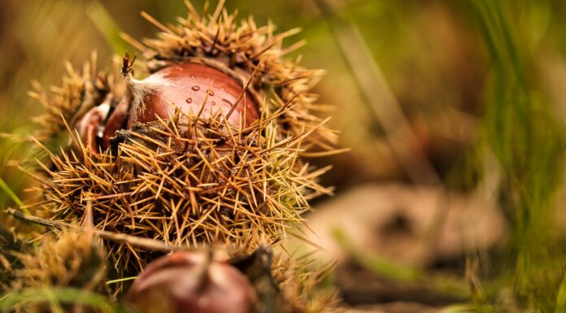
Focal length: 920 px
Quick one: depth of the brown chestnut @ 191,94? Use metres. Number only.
0.200

